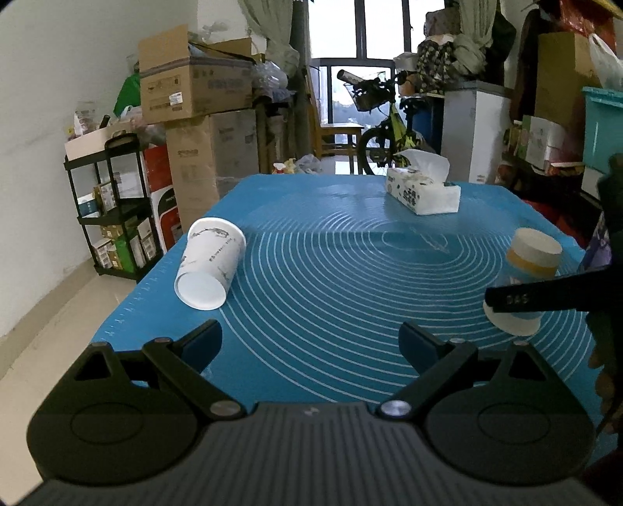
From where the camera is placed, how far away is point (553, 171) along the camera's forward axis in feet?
2.609

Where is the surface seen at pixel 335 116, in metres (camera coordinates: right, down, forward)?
(0.259, -1.631, 3.202)

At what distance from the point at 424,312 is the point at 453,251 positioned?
0.146m

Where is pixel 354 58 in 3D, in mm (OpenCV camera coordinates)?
(474, -2248, 2787)

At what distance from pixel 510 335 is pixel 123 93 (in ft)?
5.609

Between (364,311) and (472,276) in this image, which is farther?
(472,276)

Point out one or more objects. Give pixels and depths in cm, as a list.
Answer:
- white printed cup (210, 269): 25.7 cm
- black shelf (133, 209): 103.3 cm
- bicycle (386, 129): 165.0 cm
- tissue box (423, 191): 46.0 cm

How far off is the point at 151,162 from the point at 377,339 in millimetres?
1198

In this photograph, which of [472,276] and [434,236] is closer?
[472,276]

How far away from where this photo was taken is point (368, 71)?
9.327 feet

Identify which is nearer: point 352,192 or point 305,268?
point 305,268

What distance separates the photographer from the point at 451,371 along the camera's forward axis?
0.073 metres

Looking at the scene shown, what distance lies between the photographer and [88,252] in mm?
1108

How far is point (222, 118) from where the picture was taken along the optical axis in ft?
3.465

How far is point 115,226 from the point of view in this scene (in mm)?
1045

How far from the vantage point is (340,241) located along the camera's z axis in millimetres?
402

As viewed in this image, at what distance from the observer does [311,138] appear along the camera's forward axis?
223.8cm

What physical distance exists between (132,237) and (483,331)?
1240mm
